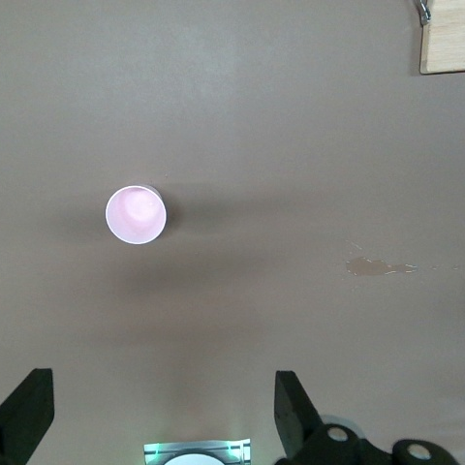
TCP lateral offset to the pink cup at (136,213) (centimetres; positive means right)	-7
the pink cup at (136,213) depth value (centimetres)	55
